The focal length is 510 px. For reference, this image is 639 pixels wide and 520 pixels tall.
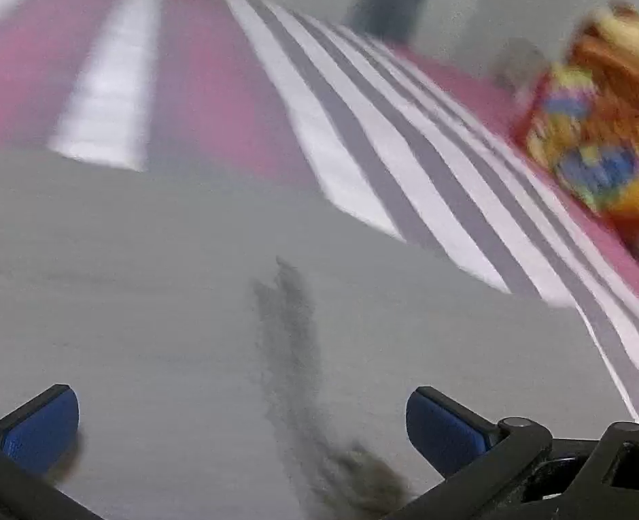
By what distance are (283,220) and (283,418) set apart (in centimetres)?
15.5

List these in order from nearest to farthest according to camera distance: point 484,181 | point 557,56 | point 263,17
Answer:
point 484,181 → point 263,17 → point 557,56

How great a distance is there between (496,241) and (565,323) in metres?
0.11

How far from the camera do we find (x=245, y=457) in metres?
0.18

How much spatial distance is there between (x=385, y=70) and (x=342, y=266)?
71.4cm

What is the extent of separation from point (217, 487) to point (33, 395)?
0.07m

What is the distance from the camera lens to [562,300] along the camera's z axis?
0.44 m

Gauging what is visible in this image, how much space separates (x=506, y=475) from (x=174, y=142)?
1.107ft

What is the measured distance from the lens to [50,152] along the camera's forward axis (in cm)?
28.4

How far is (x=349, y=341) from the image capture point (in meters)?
0.27

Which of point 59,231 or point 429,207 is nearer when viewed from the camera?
point 59,231

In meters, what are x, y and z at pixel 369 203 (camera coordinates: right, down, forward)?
(0.041, -0.046, 0.412)

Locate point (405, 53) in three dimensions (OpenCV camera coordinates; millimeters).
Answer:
(240, -542, 1268)

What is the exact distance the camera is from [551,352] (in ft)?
1.18

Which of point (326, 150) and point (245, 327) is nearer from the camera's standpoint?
point (245, 327)

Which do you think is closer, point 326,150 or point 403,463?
point 403,463

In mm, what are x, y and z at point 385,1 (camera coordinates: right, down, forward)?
(290, -1022, 1850)

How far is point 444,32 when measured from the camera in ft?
6.92

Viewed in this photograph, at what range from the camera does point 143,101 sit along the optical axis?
1.305 feet

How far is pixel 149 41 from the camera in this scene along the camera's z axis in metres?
0.54

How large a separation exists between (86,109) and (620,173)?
83.3cm

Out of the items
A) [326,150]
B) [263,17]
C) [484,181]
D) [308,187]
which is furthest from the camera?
[263,17]

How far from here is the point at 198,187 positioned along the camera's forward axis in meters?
0.32
